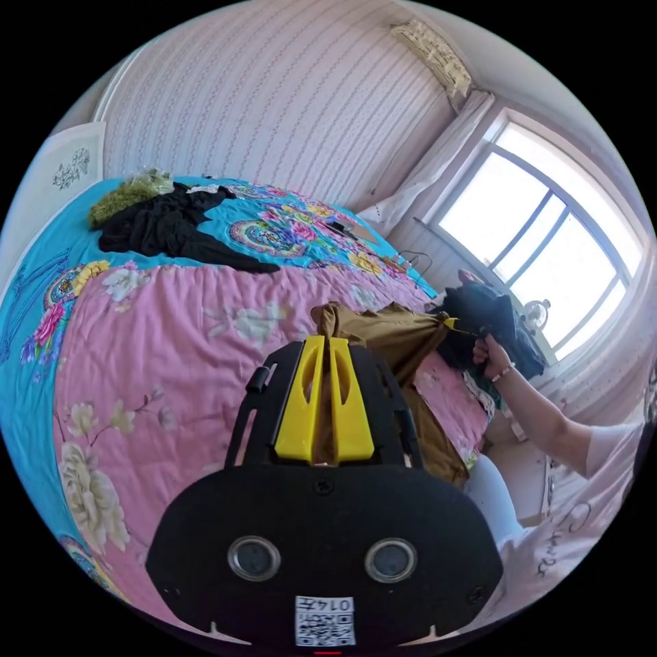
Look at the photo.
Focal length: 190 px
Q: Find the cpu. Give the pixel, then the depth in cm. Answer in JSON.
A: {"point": null, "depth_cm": null}
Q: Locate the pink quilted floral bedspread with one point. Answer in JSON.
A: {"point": [171, 356]}
